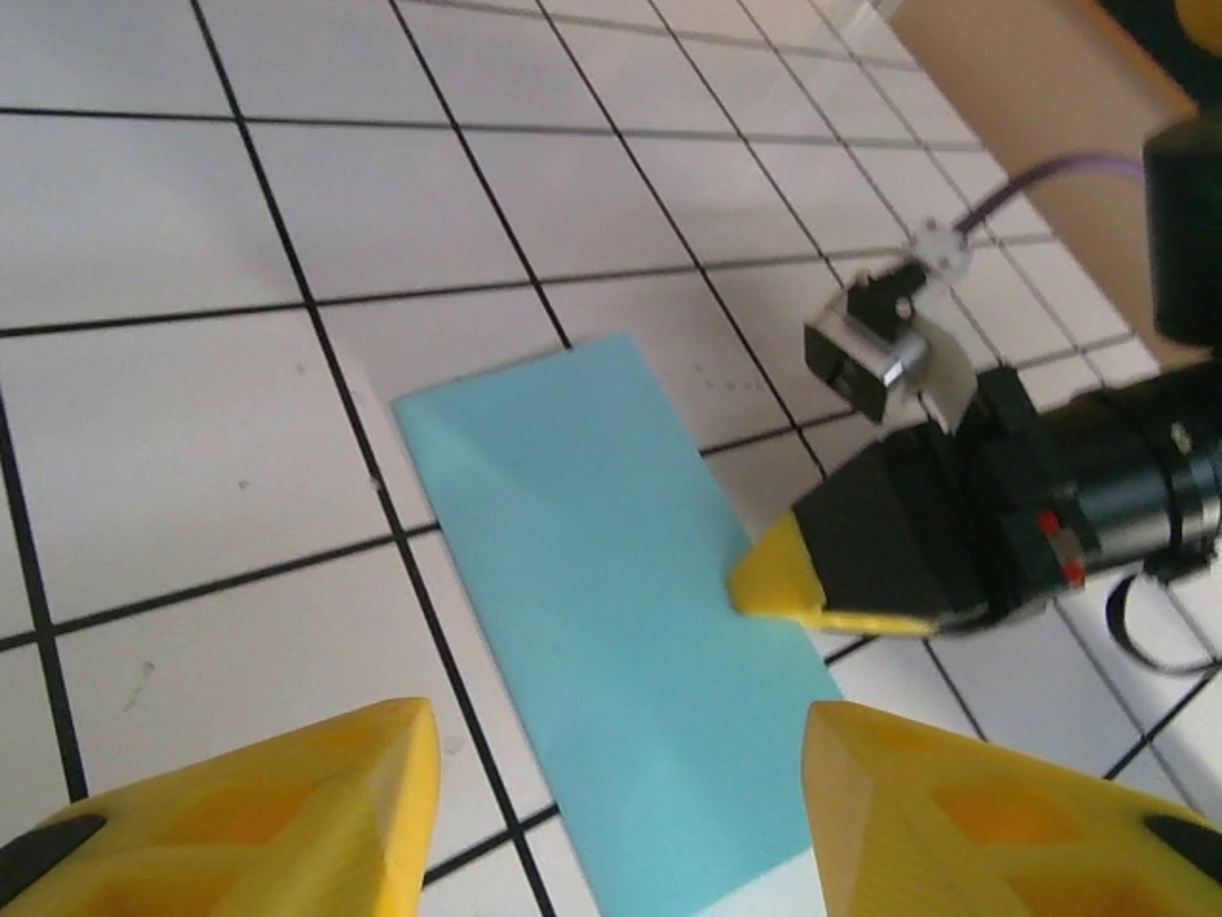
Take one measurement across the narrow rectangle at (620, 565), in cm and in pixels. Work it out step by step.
True size ≈ 20.7 cm
Edge pixels: (535, 362), (752, 878)
Apparent size = √((752 - 535)² + (878 - 362)²) = 560 px
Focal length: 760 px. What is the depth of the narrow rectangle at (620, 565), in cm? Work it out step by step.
Distance = focal length × true size / apparent size = 760 × 20.7 / 560 = 28.1 cm
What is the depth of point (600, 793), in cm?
24.0
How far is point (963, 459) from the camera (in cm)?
23.8
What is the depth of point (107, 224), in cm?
26.7
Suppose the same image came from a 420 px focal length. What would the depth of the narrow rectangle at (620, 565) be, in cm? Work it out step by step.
Distance = focal length × true size / apparent size = 420 × 20.7 / 560 = 15.5 cm
